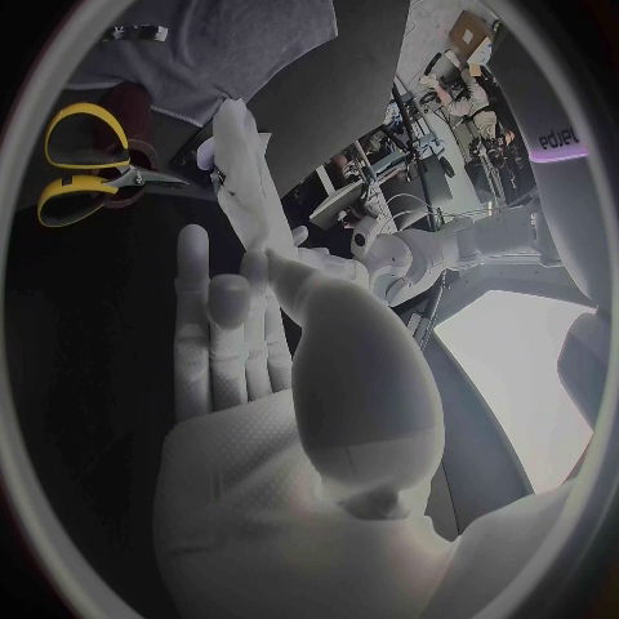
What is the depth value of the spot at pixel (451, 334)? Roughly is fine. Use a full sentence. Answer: The camera is separated from the spot at pixel (451, 334) by 1.57 meters.
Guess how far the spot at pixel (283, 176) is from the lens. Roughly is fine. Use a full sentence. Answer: The distance from the camera to the spot at pixel (283, 176) is 0.53 meters.
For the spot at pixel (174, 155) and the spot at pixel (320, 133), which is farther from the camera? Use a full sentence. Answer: Of the spot at pixel (174, 155) and the spot at pixel (320, 133), the more distant from the viewpoint is the spot at pixel (320, 133).
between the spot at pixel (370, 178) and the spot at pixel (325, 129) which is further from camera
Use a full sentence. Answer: Out of the spot at pixel (370, 178) and the spot at pixel (325, 129), the one further from the camera is the spot at pixel (370, 178).
